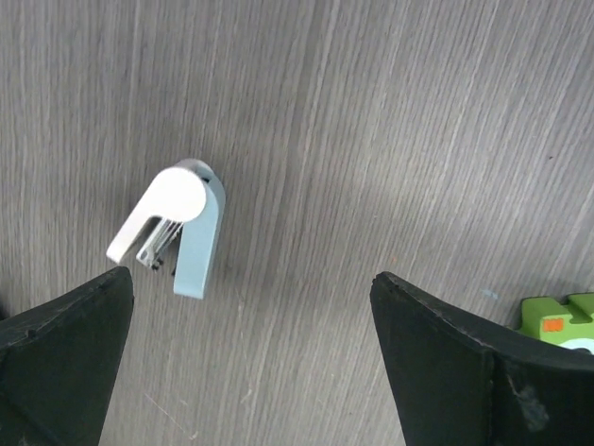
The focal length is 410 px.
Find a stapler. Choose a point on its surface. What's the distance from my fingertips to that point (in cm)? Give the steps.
Where the fingertips would meet: at (251, 281), depth ≈ 14.9 cm
Stapler: at (182, 202), depth ≈ 18.4 cm
Ahead = object depth - fingertip depth = 18.4 - 14.9 = 3.5 cm
Right of the fingertips ≈ -3.2 cm
Down from the fingertips ≈ -3.1 cm
Distance = √(ahead² + right² + down²) = √(3.5² + (-3.2)² + (-3.1)²) = 5.7 cm
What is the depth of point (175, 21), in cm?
18.8
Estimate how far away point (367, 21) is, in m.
0.180
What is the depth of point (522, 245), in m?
0.203
